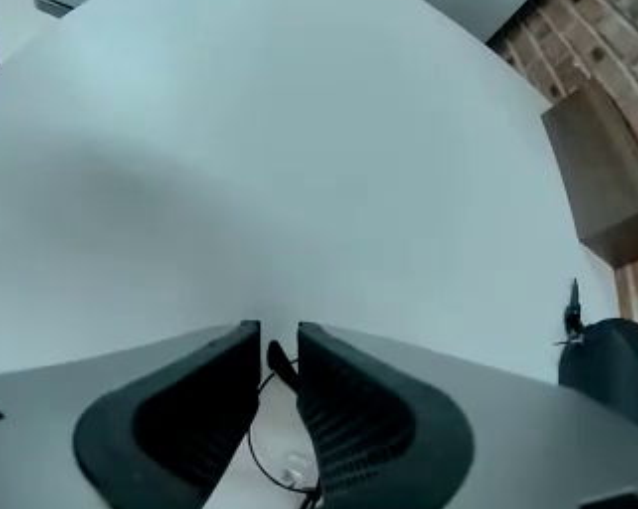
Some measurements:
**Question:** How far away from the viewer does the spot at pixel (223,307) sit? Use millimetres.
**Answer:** Approximately 120 millimetres

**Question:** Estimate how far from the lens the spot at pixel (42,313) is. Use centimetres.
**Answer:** Approximately 8.7 centimetres

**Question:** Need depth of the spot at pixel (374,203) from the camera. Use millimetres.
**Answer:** Approximately 169 millimetres

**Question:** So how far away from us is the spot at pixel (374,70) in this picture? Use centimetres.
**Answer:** Approximately 21.1 centimetres

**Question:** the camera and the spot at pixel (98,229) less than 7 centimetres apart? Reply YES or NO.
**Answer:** NO

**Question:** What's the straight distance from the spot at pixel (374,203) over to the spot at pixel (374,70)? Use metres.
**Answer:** Approximately 0.126 metres

